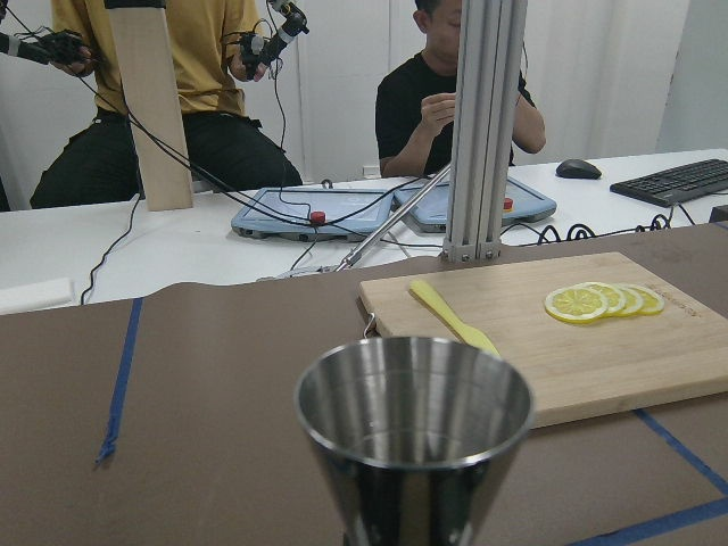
<question>Are the camera and the spot at (80, 140) separated by more than 65 centimetres? (Y/N)</question>
<answer>Y.</answer>
<question>Compute the depth of the spot at (629, 40) in camera coordinates. Measure in centimeters. Write numbers in words.</question>
<answer>Two hundred twenty-six centimetres.</answer>
<question>Can you tell how far the spot at (93, 34) is from the camera, in centimeters? Write numbers in words.</question>
<answer>One hundred forty-four centimetres.</answer>
<question>Let me know the depth of the spot at (349, 25). Measure in centimeters. Write numbers in words.</question>
<answer>Two hundred thirty-three centimetres.</answer>
<question>Could you estimate how far the spot at (539, 345) is from the camera, in centimeters? Write numbers in words.</question>
<answer>Forty-seven centimetres.</answer>
<question>Can you tell how far the spot at (171, 217) is from the camera, in centimeters? Write numbers in words.</question>
<answer>One hundred eleven centimetres.</answer>
<question>How much distance lies between the spot at (473, 25) and the spot at (171, 217), point to point, in centimeters? Write numbers in words.</question>
<answer>Seventy-eight centimetres.</answer>
<question>The spot at (473, 25) — depth, in centimeters? Write numbers in words.</question>
<answer>Fifty-three centimetres.</answer>
